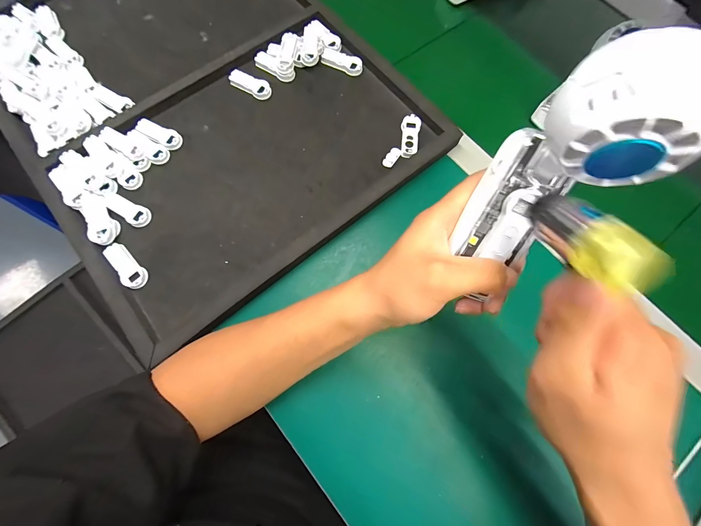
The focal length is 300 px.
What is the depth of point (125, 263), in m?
0.320
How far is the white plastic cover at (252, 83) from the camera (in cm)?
39.4
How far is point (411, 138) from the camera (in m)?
0.371
